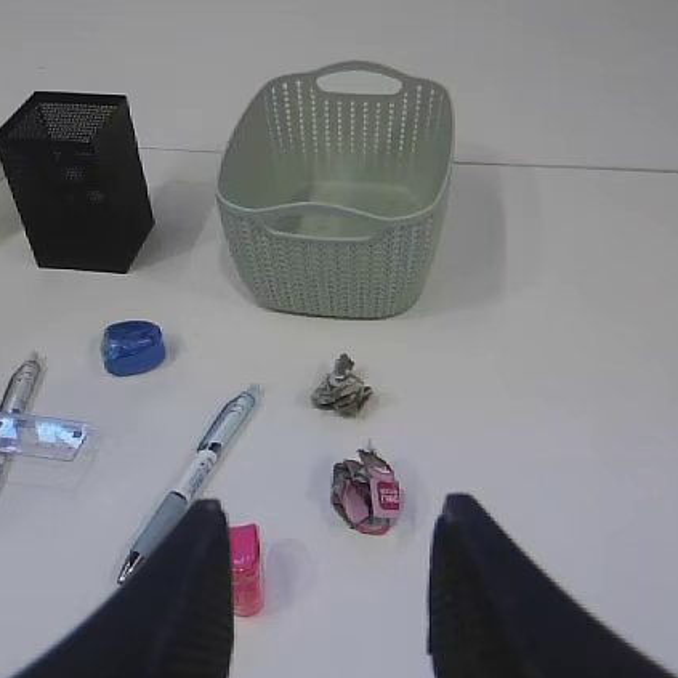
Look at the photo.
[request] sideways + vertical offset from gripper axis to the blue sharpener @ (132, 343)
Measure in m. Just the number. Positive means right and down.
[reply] (-0.118, 0.131)
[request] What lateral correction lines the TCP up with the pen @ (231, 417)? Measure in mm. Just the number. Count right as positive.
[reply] -51
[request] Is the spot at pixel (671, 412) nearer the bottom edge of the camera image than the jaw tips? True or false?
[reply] false
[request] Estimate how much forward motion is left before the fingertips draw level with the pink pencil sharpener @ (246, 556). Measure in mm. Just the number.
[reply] 199
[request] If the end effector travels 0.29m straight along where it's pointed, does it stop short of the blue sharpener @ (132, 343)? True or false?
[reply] true
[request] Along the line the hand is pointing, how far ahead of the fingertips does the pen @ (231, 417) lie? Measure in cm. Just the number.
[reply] 31.9
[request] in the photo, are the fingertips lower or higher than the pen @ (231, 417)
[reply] lower
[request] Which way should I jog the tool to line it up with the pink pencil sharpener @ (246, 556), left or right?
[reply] left
